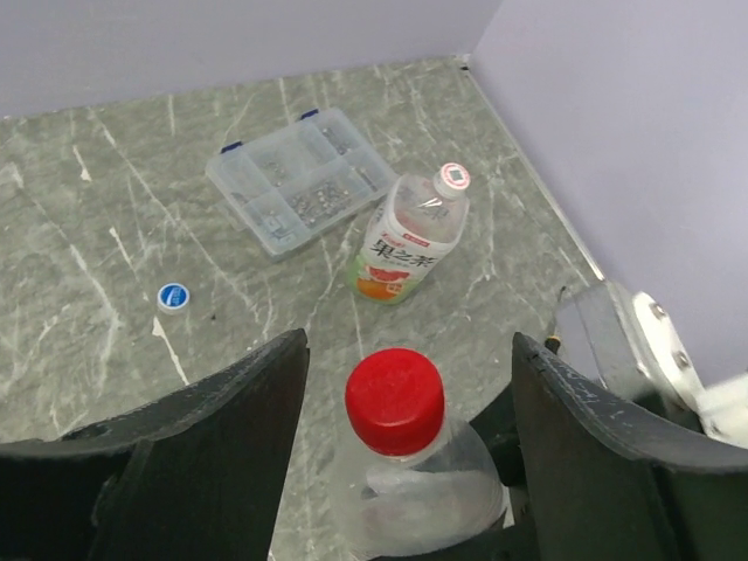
Looking at the picture, is the white cap at (454, 175) down or up from the red cap at (395, 394)? Just say which.
A) up
B) down
A) up
Suppose the red cap at (395, 394) doesn't move. Would the white cap at (454, 175) have to travel farther from the camera or closer to the camera to reach it?
A) closer
B) farther
A) closer
Is the red cap at (395, 394) narrow enough to be grasped by fingers that can open only to 1.7 centimeters?
A) No
B) Yes
A) No
